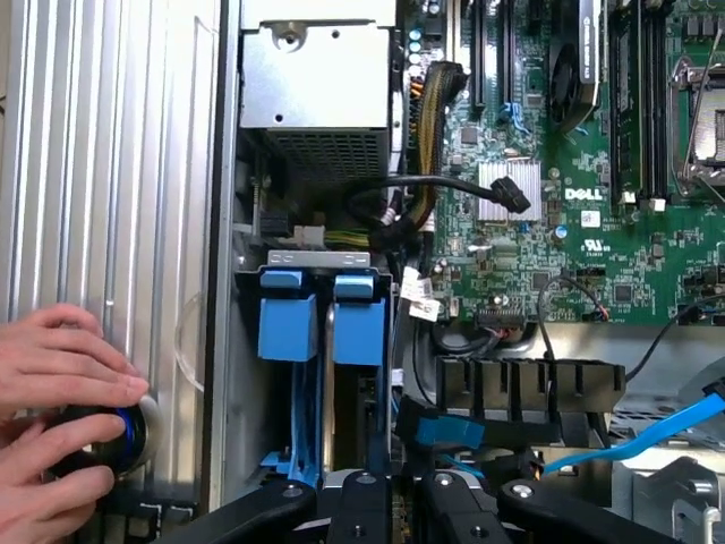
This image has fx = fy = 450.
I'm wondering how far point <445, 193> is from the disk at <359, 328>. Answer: Around 6.9 inches, point to point.
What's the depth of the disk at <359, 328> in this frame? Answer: That's 7.5 inches.
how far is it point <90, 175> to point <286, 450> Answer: Approximately 11.8 inches.
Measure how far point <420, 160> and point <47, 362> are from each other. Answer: I'd say 11.0 inches.
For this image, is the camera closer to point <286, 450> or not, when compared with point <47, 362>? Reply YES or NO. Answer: YES
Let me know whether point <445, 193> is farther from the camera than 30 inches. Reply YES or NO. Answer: NO
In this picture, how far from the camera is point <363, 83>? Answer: I'd say 7.4 inches.
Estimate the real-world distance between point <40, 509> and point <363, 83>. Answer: About 11.9 inches, straight-line.
